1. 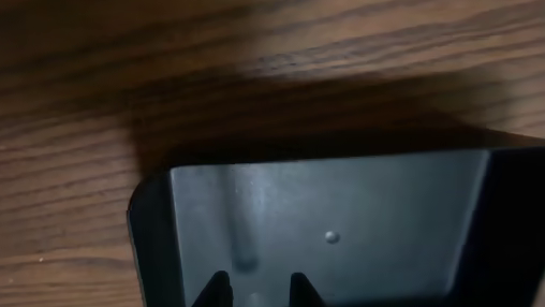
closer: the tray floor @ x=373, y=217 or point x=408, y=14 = point x=408, y=14
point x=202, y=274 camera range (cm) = 17.7
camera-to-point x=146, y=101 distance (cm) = 14.3
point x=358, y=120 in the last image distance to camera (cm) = 16.4
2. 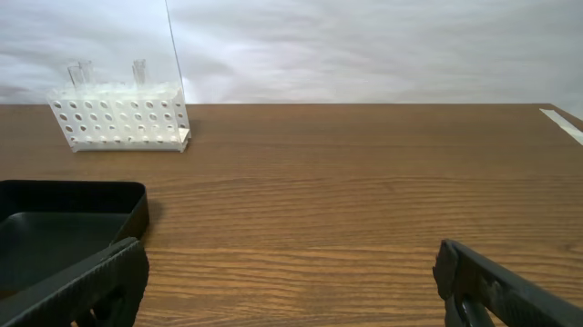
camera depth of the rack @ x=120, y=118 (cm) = 43.5
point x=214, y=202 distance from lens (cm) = 36.8
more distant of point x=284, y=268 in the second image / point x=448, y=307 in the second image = point x=284, y=268 in the second image
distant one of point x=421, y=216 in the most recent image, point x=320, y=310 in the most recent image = point x=421, y=216 in the most recent image
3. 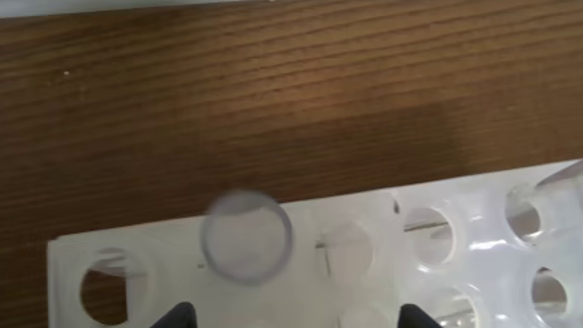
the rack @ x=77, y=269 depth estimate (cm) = 10.8
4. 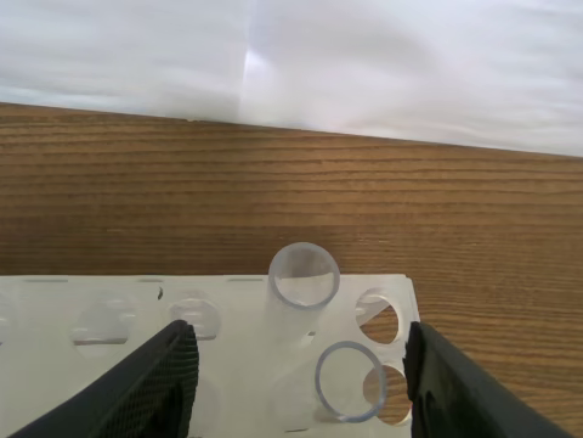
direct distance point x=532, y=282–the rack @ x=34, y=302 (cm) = 27.4
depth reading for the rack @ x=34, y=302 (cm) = 11.5
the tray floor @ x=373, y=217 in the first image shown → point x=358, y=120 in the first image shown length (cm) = 5.3
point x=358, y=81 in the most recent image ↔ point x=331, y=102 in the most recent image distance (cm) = 2.3
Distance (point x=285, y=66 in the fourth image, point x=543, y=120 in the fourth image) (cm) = 19.6
